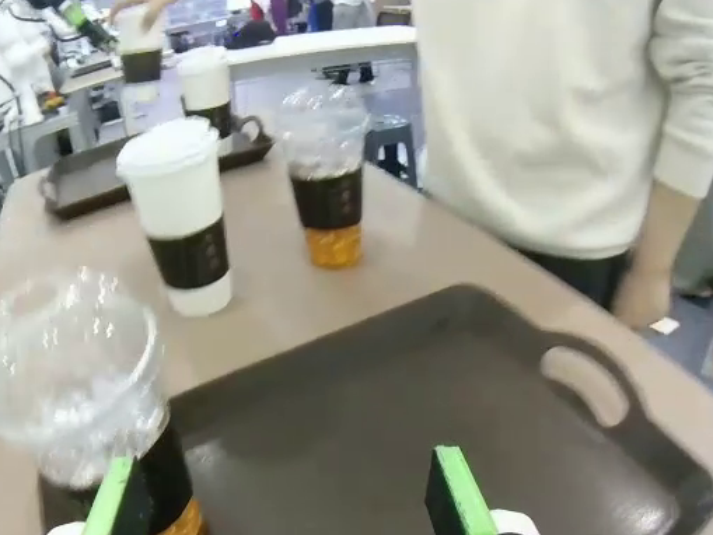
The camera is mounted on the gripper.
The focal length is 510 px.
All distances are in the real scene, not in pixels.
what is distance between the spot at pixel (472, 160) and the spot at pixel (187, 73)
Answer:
459 mm
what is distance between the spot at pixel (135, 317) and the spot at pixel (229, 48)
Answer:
2255 mm
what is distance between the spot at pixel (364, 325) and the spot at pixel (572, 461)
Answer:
190 mm
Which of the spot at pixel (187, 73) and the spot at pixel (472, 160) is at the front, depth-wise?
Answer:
the spot at pixel (472, 160)
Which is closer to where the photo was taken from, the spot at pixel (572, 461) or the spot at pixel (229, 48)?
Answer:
the spot at pixel (572, 461)
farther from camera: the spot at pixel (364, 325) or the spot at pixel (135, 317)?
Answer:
the spot at pixel (364, 325)
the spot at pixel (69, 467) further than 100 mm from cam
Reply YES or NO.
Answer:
YES
